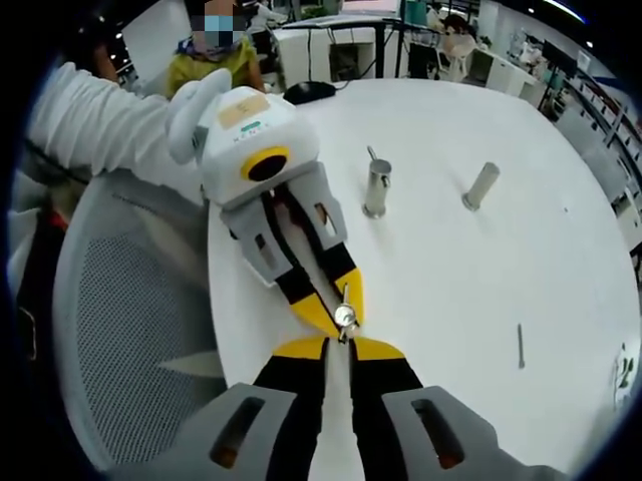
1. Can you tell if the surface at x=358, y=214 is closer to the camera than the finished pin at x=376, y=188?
no
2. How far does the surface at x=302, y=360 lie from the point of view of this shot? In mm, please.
about 76 mm
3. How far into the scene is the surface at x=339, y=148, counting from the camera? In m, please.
about 0.274 m
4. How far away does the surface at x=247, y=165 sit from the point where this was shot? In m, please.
about 0.089 m
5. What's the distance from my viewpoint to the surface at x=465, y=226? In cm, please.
about 20.7 cm
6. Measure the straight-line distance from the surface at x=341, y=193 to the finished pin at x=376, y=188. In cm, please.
about 6.4 cm
